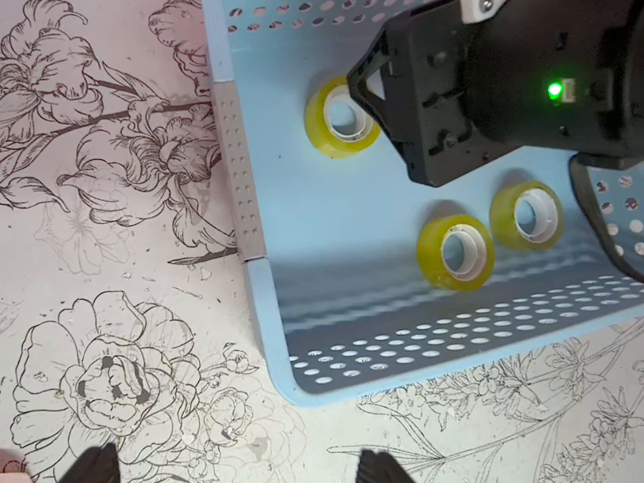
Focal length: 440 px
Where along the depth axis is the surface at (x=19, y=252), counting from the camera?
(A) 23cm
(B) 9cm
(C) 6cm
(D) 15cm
A
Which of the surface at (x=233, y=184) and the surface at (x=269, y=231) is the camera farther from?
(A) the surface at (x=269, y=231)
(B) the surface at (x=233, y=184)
A
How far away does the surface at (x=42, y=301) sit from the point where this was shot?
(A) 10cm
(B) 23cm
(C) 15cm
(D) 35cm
B
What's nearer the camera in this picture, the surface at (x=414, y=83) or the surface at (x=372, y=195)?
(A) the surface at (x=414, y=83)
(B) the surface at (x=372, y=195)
A
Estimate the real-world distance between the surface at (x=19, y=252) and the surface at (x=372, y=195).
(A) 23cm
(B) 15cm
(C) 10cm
A
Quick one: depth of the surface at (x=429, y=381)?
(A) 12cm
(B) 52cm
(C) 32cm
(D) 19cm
C
